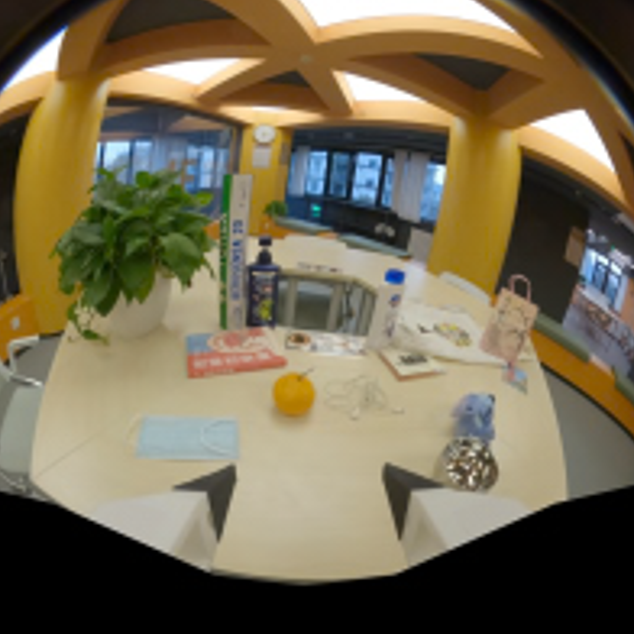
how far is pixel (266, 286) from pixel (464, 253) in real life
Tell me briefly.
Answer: It comes to 267.5 centimeters.
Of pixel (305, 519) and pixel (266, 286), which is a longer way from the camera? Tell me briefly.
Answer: Pixel (266, 286) is further.
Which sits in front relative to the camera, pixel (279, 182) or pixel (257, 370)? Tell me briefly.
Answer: Pixel (257, 370) is nearer.
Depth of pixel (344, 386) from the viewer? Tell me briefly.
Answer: It's 56.3 centimeters away.
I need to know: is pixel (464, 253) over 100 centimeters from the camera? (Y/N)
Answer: Y
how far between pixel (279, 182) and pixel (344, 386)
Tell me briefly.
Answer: 500.3 centimeters
